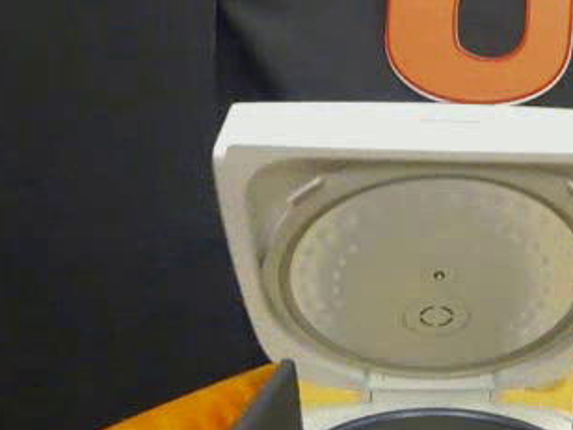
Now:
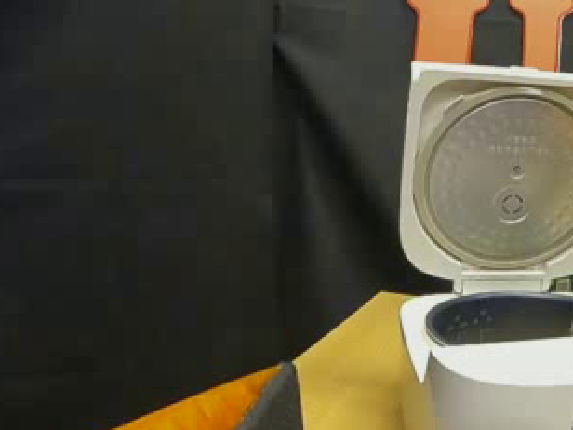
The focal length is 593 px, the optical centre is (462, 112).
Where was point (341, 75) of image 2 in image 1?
[298, 41]
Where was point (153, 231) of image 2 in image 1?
[82, 247]
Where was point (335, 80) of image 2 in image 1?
[292, 48]
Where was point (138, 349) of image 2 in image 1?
[83, 373]
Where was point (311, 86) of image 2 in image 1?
[267, 59]
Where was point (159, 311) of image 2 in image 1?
[101, 333]
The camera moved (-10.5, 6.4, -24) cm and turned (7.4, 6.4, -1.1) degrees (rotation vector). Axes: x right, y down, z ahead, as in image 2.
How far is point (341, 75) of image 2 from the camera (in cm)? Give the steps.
Match in image 1: (298, 41)
Lens distortion: too large to triangulate
Depth by eye ~ 104.8 cm
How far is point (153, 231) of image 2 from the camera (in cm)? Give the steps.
Match in image 1: (82, 247)
Lens distortion: too large to triangulate
Depth by eye ~ 80.2 cm
